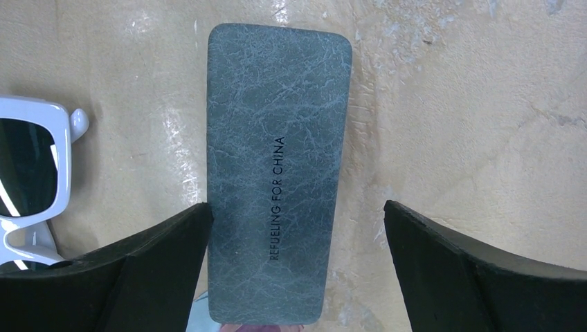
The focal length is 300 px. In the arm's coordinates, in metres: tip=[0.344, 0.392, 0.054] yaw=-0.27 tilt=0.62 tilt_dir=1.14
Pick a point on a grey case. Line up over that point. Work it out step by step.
Grey case: pixel (280, 67)
Going straight down, the gripper lands at: (293, 218)
Offset right in the image ≈ -0.006 m
Offset up in the image ≈ 0.073 m
Image right, in the arm's axes = (cos(yaw), sin(yaw)) = (cos(-0.27), sin(-0.27)) = (0.964, -0.267)
Image up, in the arm's axes = (-sin(yaw), cos(yaw)) = (0.267, 0.964)
Move = offset right × image right + offset up × image up = -0.006 × (0.964, -0.267) + 0.073 × (0.267, 0.964) = (0.014, 0.072) m
New position = tip + move = (0.344, 0.392) + (0.014, 0.072) = (0.358, 0.464) m
Distance to move = √(0.014² + 0.072²) = 0.073 m
Lined up already (within 0.02 m)? 0.073 ≥ 0.02, so no
